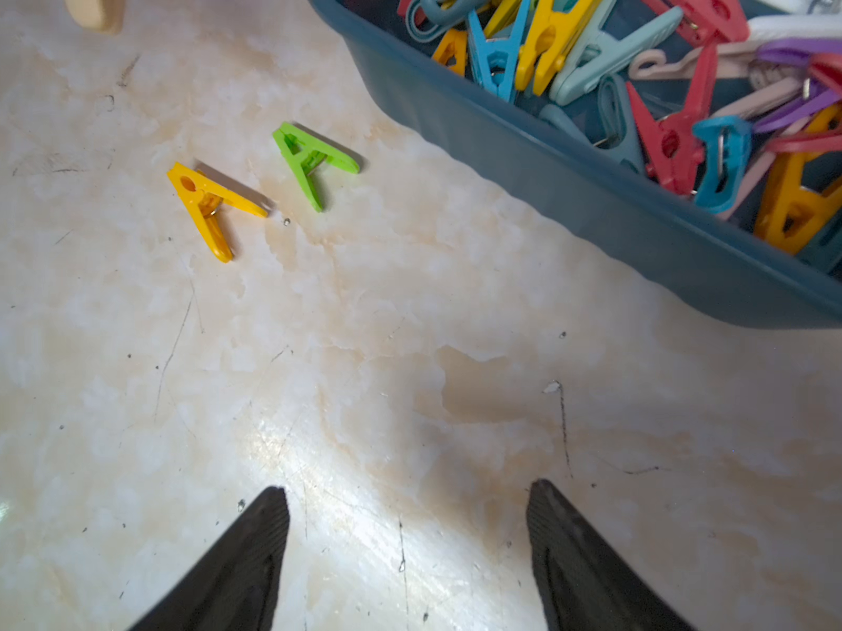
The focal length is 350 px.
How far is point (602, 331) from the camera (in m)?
0.149
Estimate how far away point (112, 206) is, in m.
0.196
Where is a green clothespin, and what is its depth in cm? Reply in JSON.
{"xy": [306, 151], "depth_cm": 17.3}
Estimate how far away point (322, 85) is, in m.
0.189
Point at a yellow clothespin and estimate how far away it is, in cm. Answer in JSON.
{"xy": [555, 29], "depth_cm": 14.5}
